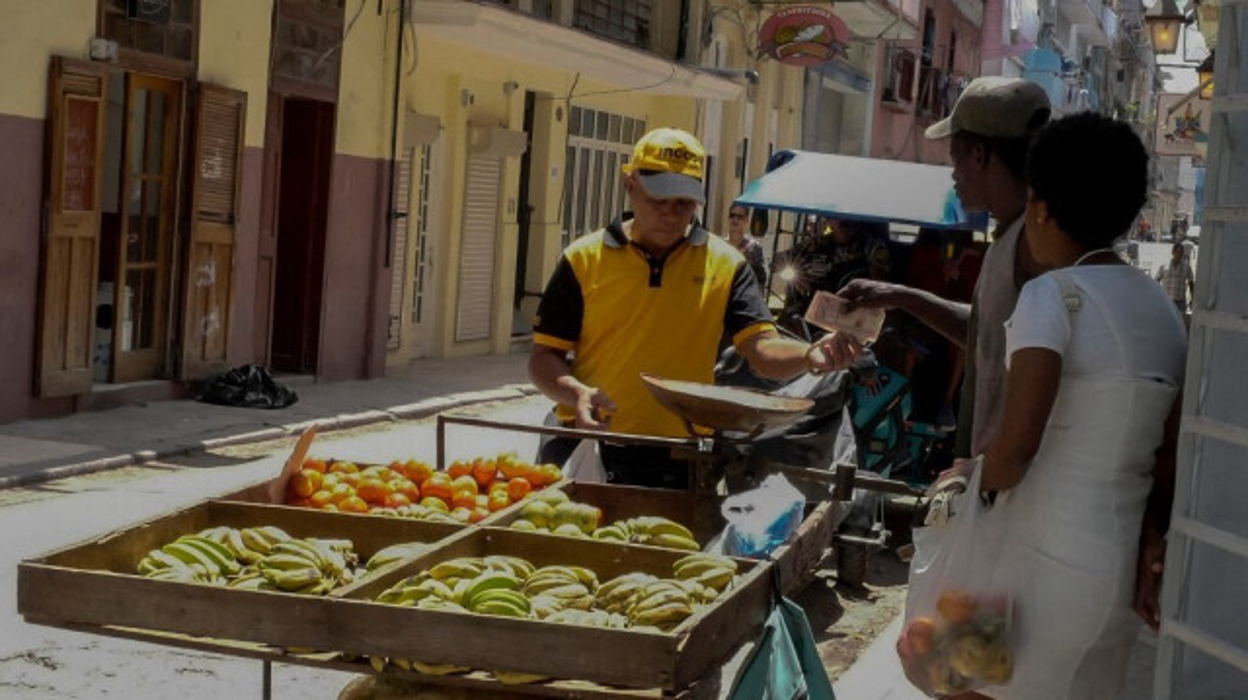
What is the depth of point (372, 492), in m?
4.871
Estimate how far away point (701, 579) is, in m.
3.994
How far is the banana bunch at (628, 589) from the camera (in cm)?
389.2
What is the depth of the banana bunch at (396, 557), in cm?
413.5
